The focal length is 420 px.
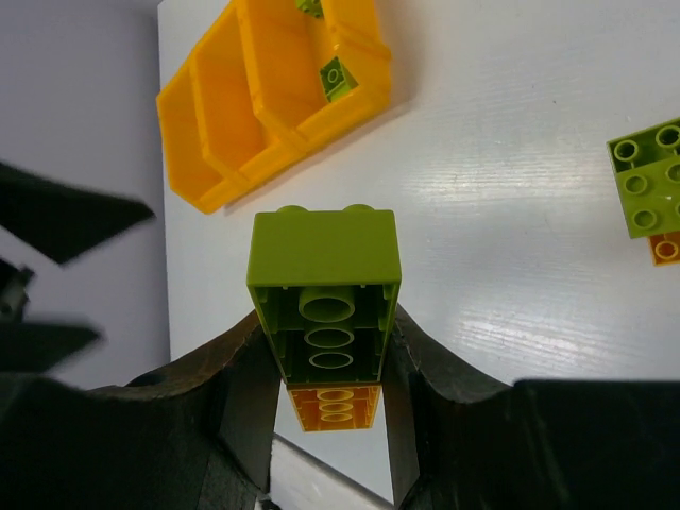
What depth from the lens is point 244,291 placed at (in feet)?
2.009

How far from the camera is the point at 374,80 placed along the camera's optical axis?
0.364 m

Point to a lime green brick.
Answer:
(325, 260)

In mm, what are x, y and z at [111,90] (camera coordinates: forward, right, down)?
(772, -444, -303)

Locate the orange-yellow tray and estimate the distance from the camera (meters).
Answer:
[207, 122], 0.502 meters

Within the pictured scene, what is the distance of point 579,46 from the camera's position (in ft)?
0.922

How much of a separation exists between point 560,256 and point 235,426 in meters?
0.281

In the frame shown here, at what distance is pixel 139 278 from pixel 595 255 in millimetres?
789

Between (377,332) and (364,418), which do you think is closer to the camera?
(377,332)

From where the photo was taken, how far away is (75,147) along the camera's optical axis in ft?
2.416

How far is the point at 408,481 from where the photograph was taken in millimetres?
75

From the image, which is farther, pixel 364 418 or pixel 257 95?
pixel 257 95

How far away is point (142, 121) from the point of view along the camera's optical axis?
81.3 centimetres

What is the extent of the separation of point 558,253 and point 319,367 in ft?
0.781

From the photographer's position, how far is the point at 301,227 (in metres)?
0.095

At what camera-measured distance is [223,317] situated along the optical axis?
0.664 metres

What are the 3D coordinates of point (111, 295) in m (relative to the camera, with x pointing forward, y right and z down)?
(0.782, -0.448, 0.081)

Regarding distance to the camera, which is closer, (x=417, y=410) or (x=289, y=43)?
(x=417, y=410)

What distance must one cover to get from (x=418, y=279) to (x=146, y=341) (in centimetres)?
66.4
